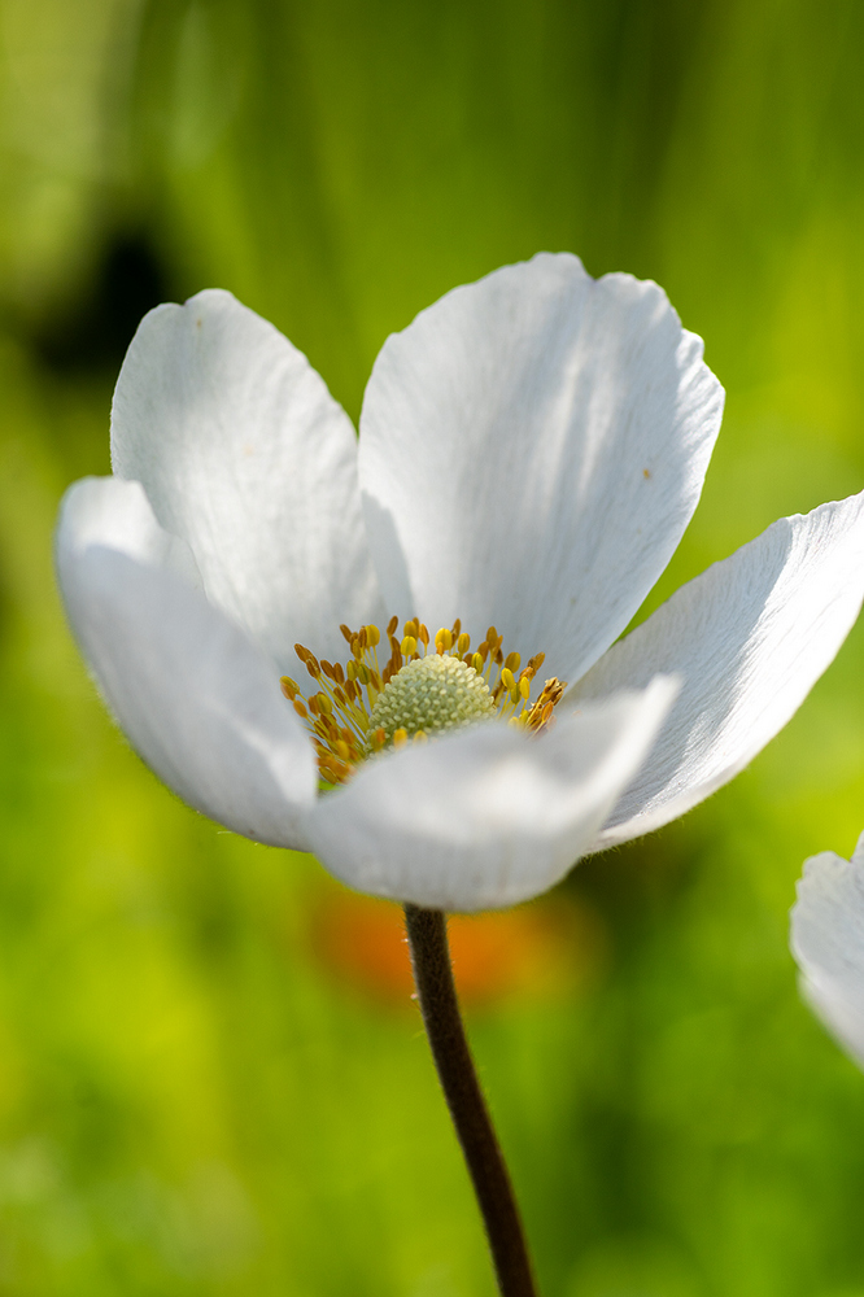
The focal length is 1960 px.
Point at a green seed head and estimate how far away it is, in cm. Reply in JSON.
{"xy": [432, 698], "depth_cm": 12.6}
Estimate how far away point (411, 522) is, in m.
0.138
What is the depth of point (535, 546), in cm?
13.6
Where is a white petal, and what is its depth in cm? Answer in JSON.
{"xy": [536, 455], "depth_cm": 13.6}
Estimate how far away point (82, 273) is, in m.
0.177
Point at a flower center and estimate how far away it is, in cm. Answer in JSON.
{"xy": [414, 693], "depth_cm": 12.7}
